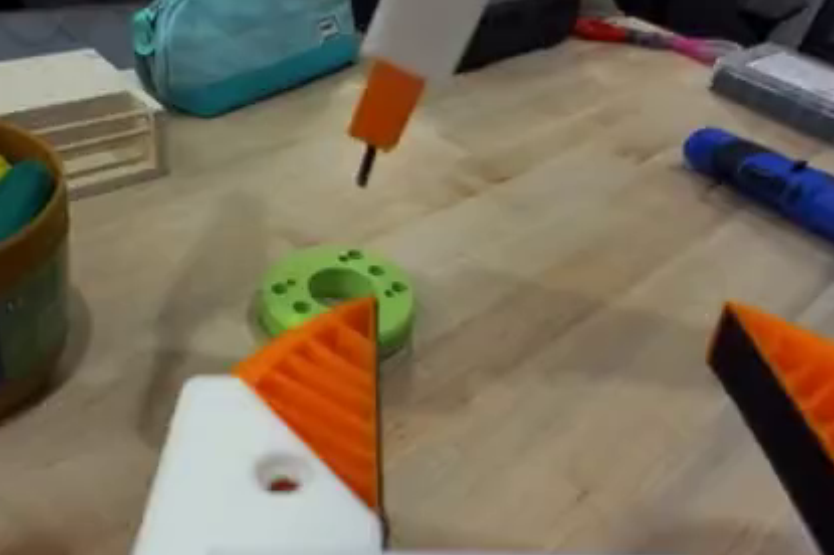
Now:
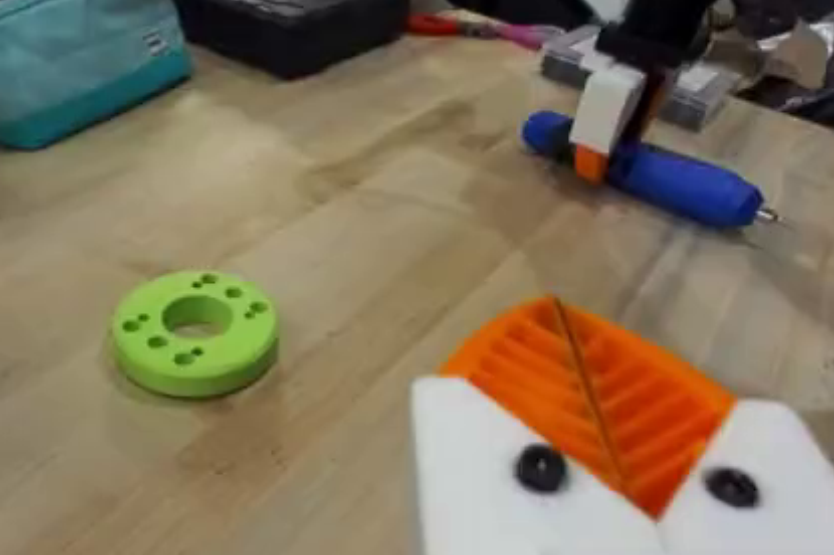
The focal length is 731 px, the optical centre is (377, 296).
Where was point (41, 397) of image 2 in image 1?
[193, 342]
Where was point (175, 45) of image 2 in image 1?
[345, 30]
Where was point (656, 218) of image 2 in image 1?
[822, 251]
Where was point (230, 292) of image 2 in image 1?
[373, 269]
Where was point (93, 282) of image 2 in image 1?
[248, 244]
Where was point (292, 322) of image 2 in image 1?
[429, 306]
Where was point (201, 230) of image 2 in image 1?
[351, 208]
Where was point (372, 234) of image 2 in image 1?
[516, 232]
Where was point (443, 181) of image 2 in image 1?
[594, 188]
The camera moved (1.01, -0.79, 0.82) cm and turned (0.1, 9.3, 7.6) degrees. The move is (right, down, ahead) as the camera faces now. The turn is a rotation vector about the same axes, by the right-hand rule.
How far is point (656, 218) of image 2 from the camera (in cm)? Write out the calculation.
Same point in image 1: (822, 251)
Lens distortion: small
Without the rotation = (822, 251) rotated by (-0.1, -9.3, -7.6) degrees = (664, 209)
Shift in y = 209 − 218 = -9 px, too small to triangulate
Estimated depth ≈ 60.2 cm
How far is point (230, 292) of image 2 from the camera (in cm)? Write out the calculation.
Same point in image 1: (373, 269)
Lens distortion: small
Without the rotation = (373, 269) rotated by (-0.1, -9.3, -7.6) degrees = (250, 279)
Shift in x = 250 − 230 = 20 px
Pixels from centre = 250 − 377 = -127 px
Depth = (focal length × move right − pixels from centre × move ahead) ÷ shift = (731 × 1.01 − (-127) × 0.82) ÷ 20 = (738.31 − (-104.14)) ÷ 20 = 842.45 ÷ 20 = 42.1 cm
